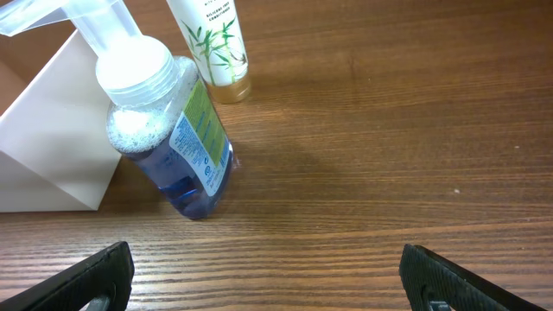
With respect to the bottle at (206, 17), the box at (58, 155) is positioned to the left in the frame.
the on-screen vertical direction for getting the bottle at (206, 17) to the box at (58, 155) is down
